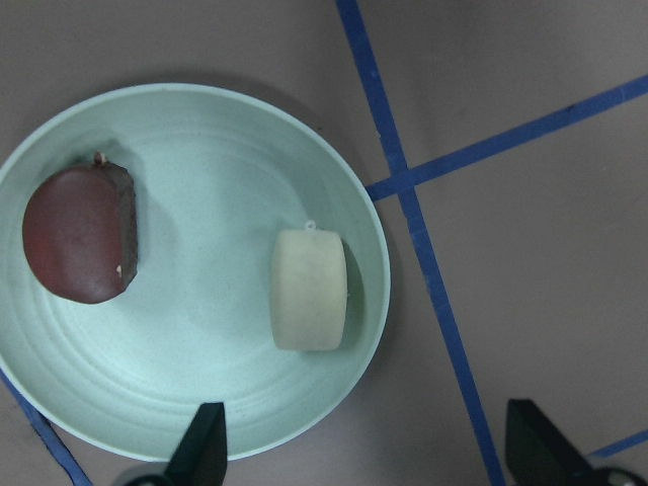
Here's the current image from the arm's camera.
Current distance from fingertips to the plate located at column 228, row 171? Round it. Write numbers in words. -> fourteen centimetres
